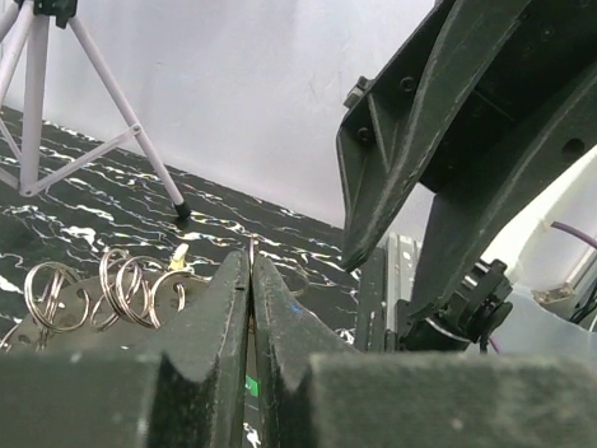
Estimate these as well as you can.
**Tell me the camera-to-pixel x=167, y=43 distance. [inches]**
29.6 inches

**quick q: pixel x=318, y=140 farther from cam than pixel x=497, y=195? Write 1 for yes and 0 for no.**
1

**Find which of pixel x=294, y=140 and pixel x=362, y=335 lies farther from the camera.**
pixel x=294, y=140

